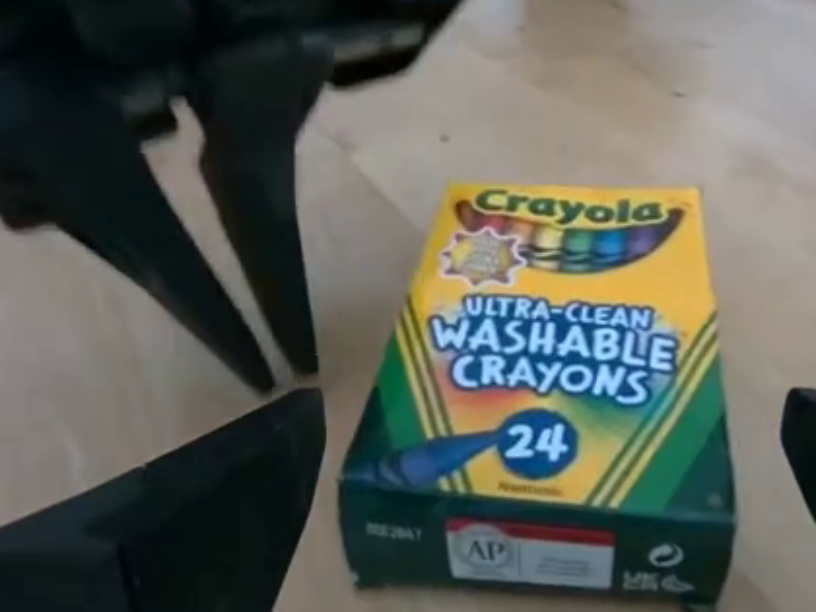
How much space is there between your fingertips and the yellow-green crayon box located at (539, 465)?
I'd put it at 0.5in.

